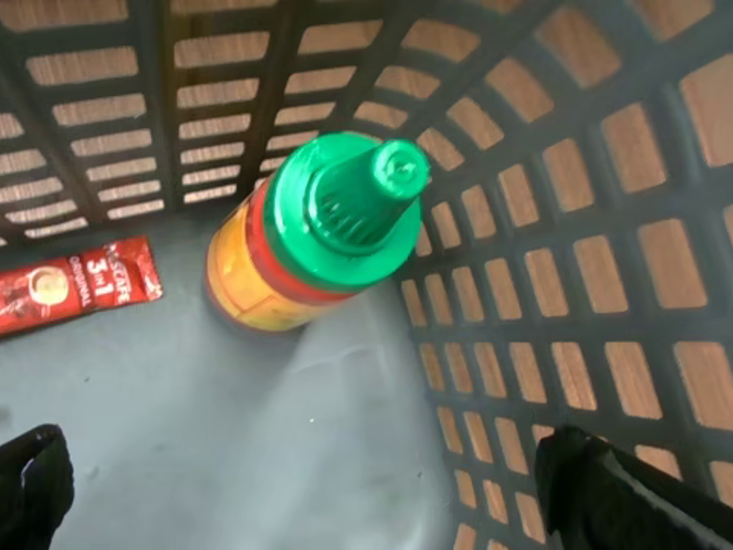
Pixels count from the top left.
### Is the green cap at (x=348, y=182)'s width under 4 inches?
yes

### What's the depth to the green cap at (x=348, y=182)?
About 4 inches.

